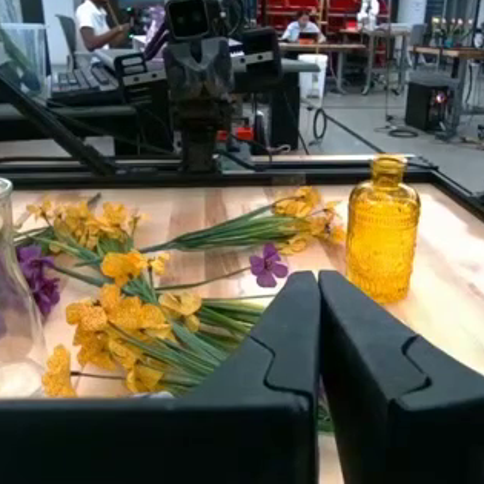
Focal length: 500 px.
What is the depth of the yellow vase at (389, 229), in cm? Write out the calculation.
Actual span ~ 6.1 cm
Edges: (347, 226), (415, 231)
Span in the image = sqrt((415 - 347)**2 + (231 - 226)**2) = 68 px
Depth = focal length * actual span / span in the image = 500 * 6.1 / 68 = 44.9 cm
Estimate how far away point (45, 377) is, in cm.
32.4
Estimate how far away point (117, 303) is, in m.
0.30
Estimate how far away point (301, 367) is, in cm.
6.5
